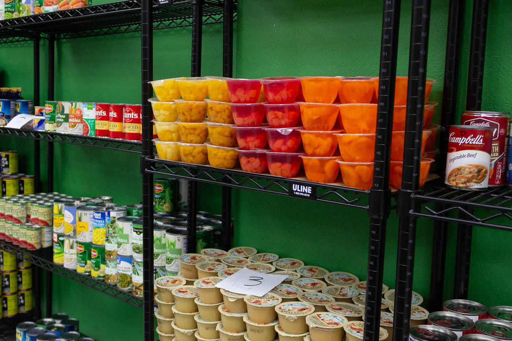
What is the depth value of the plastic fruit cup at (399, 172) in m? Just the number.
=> 1.22
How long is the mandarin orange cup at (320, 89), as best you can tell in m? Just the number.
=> 0.08
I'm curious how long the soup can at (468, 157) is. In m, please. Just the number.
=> 0.12
